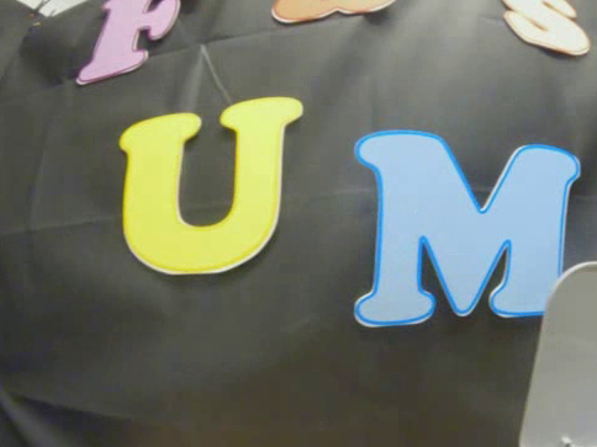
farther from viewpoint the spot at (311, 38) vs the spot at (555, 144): The spot at (311, 38).
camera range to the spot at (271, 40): 728 mm.
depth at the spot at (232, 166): 693 mm.
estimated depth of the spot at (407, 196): 628 mm.
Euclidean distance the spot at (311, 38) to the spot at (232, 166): 332 mm.
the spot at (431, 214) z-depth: 618 mm.
